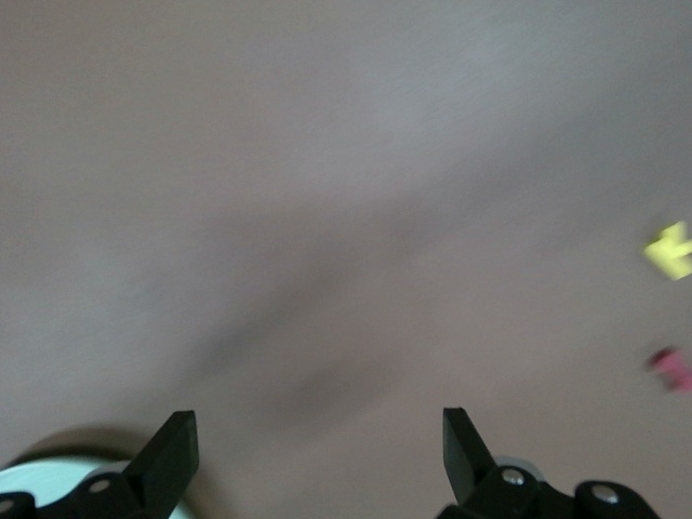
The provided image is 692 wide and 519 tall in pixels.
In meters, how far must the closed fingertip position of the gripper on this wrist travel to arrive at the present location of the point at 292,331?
0.104

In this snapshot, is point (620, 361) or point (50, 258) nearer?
point (50, 258)

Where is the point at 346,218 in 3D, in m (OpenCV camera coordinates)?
(-0.001, -0.025, 0.249)

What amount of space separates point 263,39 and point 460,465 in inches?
8.72

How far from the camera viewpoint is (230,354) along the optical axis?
0.868ft

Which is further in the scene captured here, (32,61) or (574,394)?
(574,394)

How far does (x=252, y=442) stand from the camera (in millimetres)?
280

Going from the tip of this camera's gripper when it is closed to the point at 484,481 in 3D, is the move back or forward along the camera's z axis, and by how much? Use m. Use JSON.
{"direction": "back", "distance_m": 0.061}

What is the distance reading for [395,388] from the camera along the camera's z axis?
27.7cm

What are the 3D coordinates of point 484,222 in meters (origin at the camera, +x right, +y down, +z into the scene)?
(0.083, -0.024, 0.255)

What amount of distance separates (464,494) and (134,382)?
22.3cm

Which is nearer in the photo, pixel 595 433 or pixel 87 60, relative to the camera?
pixel 87 60

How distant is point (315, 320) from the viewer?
0.263m

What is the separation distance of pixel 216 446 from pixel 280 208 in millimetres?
166

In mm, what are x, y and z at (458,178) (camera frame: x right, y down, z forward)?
(65, -49, 248)

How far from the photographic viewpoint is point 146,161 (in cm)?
23.5

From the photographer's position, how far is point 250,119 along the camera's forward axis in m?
0.234

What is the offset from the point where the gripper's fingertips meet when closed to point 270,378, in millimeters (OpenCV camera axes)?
(-40, 16, 106)

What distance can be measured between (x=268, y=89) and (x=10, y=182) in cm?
15.4

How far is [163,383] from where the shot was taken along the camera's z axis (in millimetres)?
266

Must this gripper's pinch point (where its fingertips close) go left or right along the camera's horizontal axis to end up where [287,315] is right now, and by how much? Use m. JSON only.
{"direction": "left", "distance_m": 0.028}

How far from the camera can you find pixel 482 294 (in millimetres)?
266

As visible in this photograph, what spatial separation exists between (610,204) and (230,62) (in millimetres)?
240

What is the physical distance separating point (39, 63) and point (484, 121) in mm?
245

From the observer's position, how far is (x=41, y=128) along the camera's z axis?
0.227m
